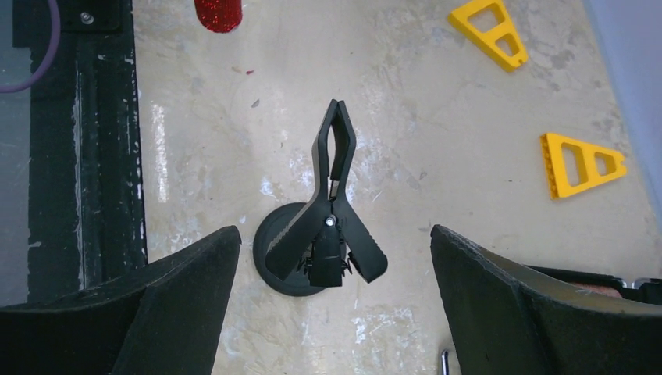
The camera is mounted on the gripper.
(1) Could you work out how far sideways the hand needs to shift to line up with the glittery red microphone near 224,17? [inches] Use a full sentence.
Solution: The off-center distance of the glittery red microphone near 224,17 from the gripper centerline is 3.6 inches left.
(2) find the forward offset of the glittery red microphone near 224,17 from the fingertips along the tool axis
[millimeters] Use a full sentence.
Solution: Along where the gripper points, the separation between its tips and the glittery red microphone near 224,17 is 216 millimeters.
